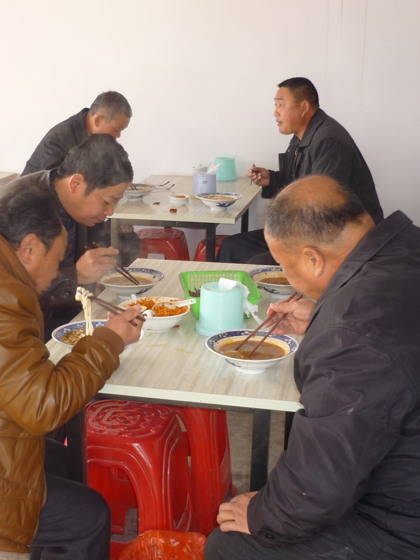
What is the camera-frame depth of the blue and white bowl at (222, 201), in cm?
414.0
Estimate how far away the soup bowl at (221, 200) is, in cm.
414.0
